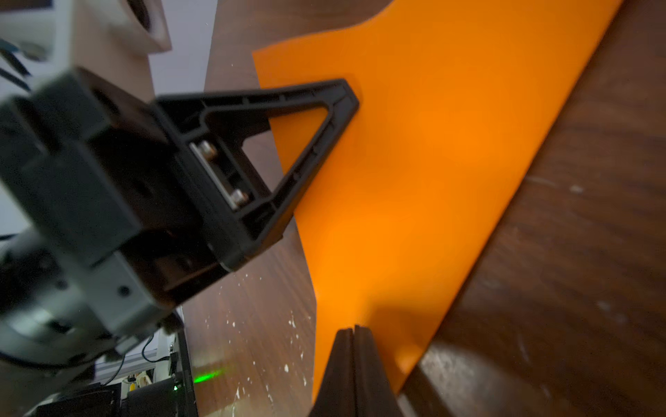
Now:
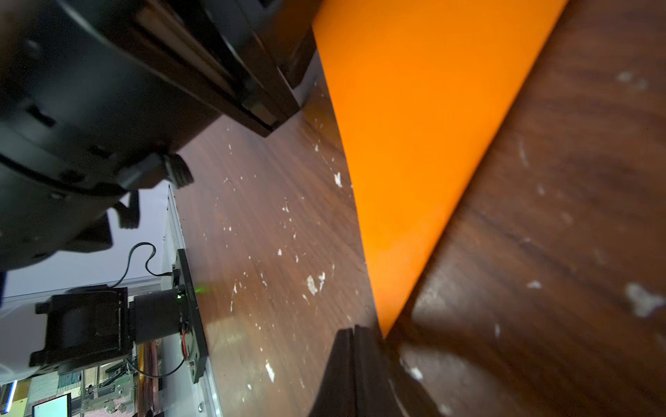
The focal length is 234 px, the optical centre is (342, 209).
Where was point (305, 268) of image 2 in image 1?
hidden
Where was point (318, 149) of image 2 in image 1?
hidden
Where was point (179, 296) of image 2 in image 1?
[176, 387]
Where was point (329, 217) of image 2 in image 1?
hidden
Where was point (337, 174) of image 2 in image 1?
hidden
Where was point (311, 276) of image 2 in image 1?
hidden
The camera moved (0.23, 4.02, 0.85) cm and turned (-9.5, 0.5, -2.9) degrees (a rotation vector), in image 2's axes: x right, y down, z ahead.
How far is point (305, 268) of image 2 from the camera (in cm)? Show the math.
In image 1: hidden, so can't triangulate
Depth by eye ≈ 13.4 cm
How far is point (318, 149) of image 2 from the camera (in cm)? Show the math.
In image 1: hidden, so can't triangulate
Depth by eye ≈ 12.4 cm
